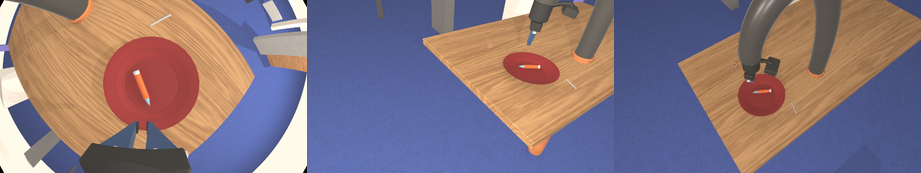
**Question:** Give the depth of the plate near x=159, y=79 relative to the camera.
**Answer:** 240 mm.

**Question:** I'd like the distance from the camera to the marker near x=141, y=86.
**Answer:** 229 mm.

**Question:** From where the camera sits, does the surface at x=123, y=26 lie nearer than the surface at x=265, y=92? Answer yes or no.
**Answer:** Yes.

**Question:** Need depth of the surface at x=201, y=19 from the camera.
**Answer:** 211 mm.

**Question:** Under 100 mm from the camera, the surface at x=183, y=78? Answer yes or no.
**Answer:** No.

